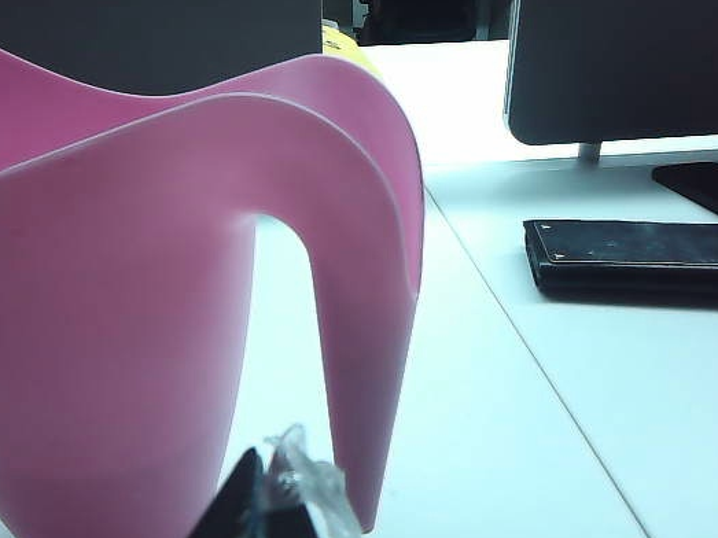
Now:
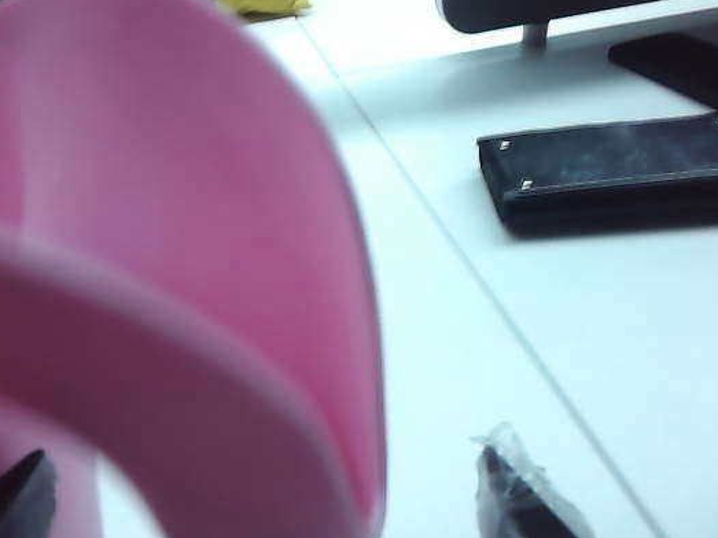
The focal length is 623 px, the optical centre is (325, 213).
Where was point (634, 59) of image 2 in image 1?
[674, 180]
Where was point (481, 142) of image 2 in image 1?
[526, 223]
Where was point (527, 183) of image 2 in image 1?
[560, 256]
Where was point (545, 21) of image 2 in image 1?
[599, 142]
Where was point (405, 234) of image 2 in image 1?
[456, 286]
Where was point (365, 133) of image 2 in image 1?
[432, 210]
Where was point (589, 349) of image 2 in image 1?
[593, 381]
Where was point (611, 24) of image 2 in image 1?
[660, 151]
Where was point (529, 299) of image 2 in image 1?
[550, 342]
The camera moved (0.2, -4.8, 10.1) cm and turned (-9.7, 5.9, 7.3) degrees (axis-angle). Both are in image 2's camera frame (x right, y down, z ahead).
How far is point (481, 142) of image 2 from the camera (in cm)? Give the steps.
Match in image 1: (526, 223)
Lens distortion: small
Without the rotation = (526, 223) rotated by (9.7, -5.9, -7.3) degrees = (453, 97)
Shift in y = 97 - 142 = -45 px
Pixels from centre = 97 - 213 = -116 px
Depth = (focal length * move down - pixels from centre * move ahead) / shift = (623 * (-4.8) - (-116) * 10.1) / (-45) = (-2990.4 - (-1171.6)) / (-45) = -1818.8 / (-45) = 40.4 cm
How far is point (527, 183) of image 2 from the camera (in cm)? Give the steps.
Match in image 1: (560, 256)
Lens distortion: small
Without the rotation = (560, 256) rotated by (9.7, -5.9, -7.3) degrees = (487, 125)
Shift in y = 125 - 183 = -58 px
Pixels from centre = 125 - 213 = -88 px
Depth = (focal length * move down - pixels from centre * move ahead) / shift = (623 * (-4.8) - (-88) * 10.1) / (-58) = (-2990.4 - (-888.8)) / (-58) = -2101.6 / (-58) = 36.2 cm
